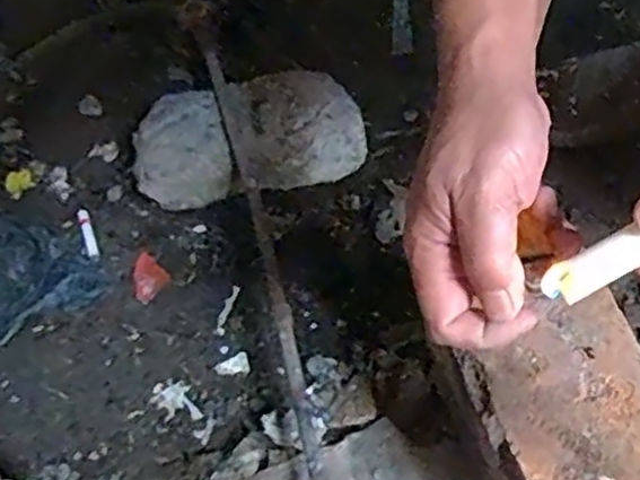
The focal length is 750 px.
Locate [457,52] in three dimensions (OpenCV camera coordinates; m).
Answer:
(0.063, -0.084, 0.333)

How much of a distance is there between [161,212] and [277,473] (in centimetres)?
30.7

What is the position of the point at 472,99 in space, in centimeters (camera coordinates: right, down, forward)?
(6.7, -6.1, 32.1)

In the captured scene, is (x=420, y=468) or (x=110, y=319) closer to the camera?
(x=420, y=468)

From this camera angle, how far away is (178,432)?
2.168ft

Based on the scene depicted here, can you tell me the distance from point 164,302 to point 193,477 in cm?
17.9

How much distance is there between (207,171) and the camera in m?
0.745

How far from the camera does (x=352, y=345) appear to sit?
0.671 m

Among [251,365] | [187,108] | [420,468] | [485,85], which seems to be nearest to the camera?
[485,85]

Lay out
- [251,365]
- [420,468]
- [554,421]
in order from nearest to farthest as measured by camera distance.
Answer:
[554,421] → [420,468] → [251,365]

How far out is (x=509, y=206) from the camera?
0.305 m

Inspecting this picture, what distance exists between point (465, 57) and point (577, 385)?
21.1 centimetres

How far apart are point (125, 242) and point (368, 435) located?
0.316 meters

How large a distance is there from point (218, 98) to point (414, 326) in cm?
29.7

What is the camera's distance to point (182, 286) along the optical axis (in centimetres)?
74.0

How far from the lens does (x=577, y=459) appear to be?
0.401 meters

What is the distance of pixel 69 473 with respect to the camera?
0.646 metres

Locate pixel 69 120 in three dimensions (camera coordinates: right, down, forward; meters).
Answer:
(-0.268, -0.130, 0.896)

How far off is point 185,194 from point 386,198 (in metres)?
0.196

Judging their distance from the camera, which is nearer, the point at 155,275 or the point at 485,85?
the point at 485,85

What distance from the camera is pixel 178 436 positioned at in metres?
0.658

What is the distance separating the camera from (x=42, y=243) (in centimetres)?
73.0
